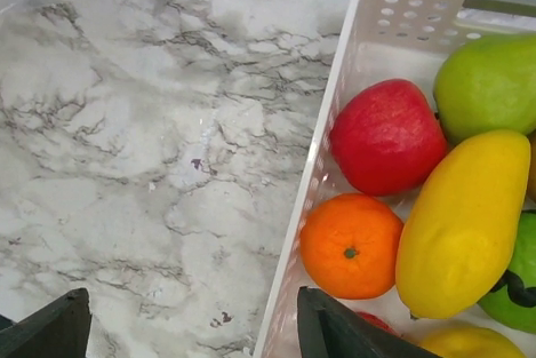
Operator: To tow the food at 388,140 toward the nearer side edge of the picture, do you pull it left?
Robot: no
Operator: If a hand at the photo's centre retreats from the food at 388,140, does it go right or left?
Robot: left
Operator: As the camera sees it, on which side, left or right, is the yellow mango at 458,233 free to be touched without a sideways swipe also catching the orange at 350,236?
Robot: right
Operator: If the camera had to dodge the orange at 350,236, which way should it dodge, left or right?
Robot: left
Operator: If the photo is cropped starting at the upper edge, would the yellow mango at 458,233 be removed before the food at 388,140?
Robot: no
